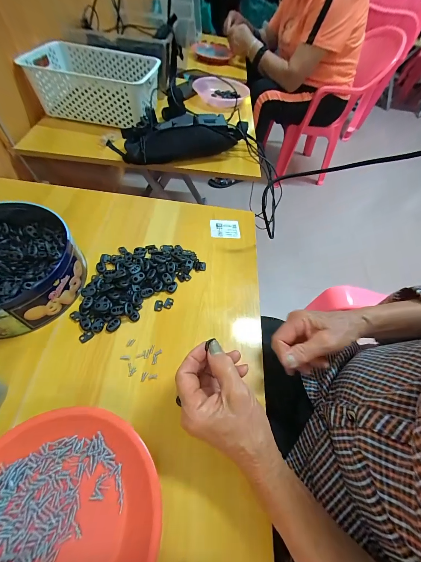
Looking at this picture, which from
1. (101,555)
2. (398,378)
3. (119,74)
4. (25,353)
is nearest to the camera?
(101,555)

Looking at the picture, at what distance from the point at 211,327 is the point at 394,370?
9.28 inches

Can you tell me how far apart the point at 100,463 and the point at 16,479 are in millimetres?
79

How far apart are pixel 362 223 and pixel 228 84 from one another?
96.6 cm

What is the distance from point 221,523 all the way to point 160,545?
62 millimetres

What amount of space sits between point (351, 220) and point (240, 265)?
115.5 cm

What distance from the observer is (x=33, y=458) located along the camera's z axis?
0.247 m

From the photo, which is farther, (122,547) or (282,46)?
(282,46)

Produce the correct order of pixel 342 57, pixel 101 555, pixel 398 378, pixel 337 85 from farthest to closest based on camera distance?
pixel 337 85 → pixel 342 57 → pixel 398 378 → pixel 101 555

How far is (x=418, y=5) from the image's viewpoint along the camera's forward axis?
1276 millimetres

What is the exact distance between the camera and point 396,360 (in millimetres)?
281

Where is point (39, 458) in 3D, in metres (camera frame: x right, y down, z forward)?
(-0.183, 0.189, 0.248)

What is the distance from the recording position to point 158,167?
22.76 inches

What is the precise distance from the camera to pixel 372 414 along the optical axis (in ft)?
0.804

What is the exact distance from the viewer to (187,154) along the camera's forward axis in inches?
23.21

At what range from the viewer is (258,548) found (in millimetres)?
226

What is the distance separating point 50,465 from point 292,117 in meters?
1.437

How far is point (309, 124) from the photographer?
114.6 cm

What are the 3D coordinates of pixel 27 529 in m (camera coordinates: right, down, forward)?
(-0.173, 0.234, 0.219)

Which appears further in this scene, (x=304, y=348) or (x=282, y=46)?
(x=282, y=46)

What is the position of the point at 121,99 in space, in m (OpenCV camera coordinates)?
(-0.220, -0.449, 0.576)

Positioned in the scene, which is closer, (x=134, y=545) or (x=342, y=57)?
(x=134, y=545)

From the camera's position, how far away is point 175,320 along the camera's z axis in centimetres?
36.0
